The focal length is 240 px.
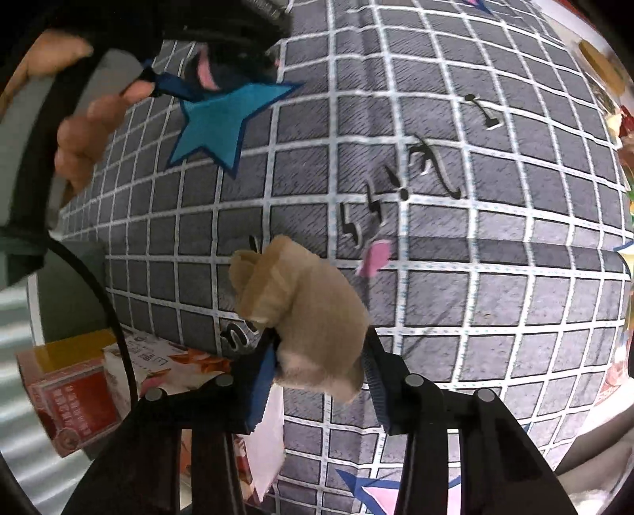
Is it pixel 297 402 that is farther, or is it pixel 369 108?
pixel 297 402

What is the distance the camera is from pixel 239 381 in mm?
73

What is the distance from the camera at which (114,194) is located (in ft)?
0.733

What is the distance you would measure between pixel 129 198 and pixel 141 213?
0.038 metres

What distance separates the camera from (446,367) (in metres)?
0.144

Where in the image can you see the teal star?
(222, 118)

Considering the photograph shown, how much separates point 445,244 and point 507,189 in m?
0.062

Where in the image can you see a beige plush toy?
(309,305)

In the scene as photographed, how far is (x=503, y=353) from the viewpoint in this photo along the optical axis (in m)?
0.130

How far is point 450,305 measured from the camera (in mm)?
140

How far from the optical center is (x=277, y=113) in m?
0.155

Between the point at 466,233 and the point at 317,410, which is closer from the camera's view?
the point at 466,233

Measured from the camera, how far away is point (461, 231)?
0.134 meters

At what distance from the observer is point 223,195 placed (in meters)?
0.175

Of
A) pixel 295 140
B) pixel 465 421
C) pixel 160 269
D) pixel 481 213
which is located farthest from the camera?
pixel 160 269

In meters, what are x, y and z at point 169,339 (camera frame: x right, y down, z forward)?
(-0.157, 0.077, 0.216)

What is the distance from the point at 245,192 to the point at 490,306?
0.192m

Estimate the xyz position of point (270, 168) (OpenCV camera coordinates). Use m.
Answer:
(-0.033, -0.071, 0.162)

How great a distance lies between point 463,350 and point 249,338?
16.4 cm
